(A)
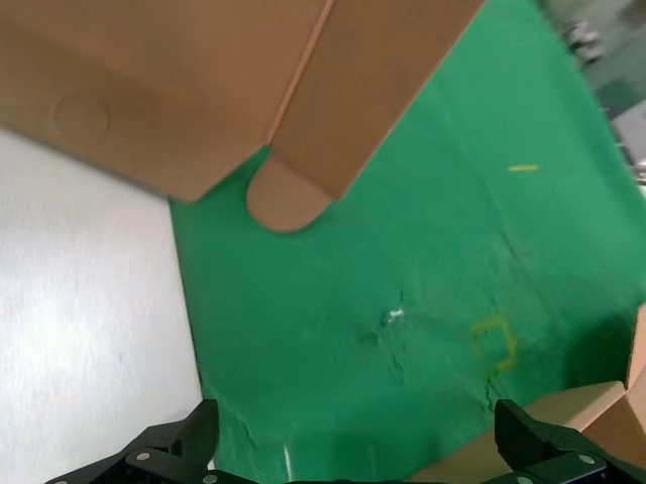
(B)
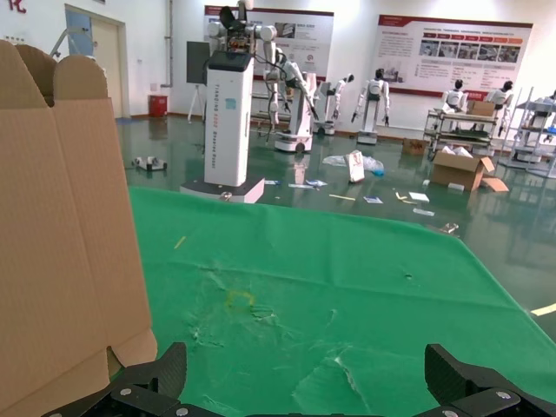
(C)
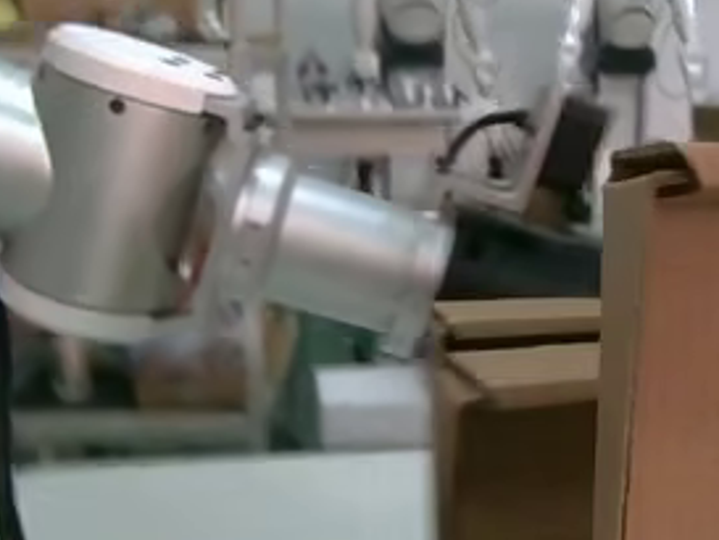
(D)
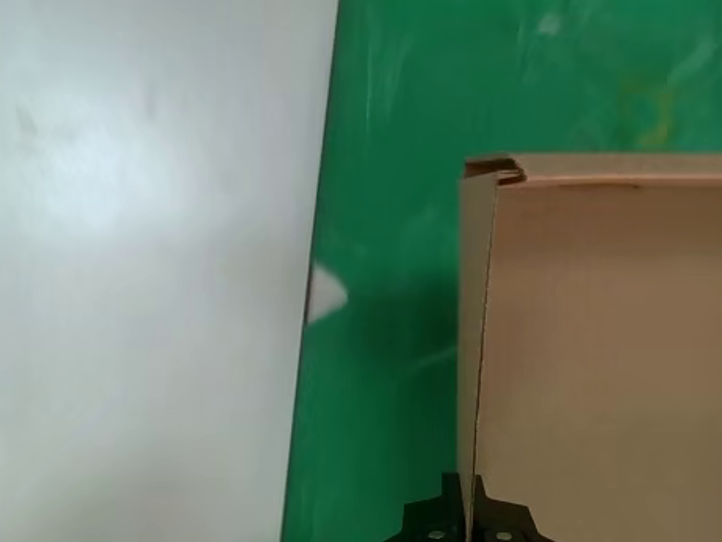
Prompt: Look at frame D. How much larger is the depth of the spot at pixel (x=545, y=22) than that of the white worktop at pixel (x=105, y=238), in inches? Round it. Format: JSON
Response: {"answer_in": 3}

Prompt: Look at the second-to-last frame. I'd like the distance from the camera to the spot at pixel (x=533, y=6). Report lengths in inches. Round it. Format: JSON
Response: {"answer_in": 165}

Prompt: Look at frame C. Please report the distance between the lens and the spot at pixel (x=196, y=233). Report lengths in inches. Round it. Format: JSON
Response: {"answer_in": 18}

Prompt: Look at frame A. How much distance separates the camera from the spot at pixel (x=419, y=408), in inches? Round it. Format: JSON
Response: {"answer_in": 9}

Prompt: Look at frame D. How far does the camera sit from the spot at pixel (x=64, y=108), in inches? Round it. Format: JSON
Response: {"answer_in": 10}

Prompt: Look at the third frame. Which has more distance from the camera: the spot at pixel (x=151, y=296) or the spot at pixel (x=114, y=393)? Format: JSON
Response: {"answer": "spot at pixel (x=114, y=393)"}

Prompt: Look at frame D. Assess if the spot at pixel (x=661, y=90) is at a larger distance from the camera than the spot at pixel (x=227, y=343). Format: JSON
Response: {"answer": true}

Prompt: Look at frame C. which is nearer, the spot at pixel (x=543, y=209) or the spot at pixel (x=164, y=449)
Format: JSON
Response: {"answer": "spot at pixel (x=543, y=209)"}

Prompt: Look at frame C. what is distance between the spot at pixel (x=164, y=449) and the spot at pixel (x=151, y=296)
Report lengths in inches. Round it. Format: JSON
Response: {"answer_in": 59}

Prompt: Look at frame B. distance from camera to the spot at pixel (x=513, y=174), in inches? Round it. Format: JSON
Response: {"answer_in": 202}

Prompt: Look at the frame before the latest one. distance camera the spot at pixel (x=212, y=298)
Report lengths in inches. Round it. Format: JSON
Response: {"answer_in": 18}

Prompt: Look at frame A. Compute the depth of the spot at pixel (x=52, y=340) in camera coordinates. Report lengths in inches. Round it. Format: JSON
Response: {"answer_in": 6}

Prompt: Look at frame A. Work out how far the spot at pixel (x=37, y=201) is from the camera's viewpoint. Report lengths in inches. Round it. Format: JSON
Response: {"answer_in": 7}

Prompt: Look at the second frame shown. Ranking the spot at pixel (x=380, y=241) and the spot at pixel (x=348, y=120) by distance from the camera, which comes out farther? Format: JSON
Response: {"answer": "spot at pixel (x=348, y=120)"}

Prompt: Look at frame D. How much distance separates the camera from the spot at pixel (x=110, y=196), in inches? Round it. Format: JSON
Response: {"answer_in": 10}

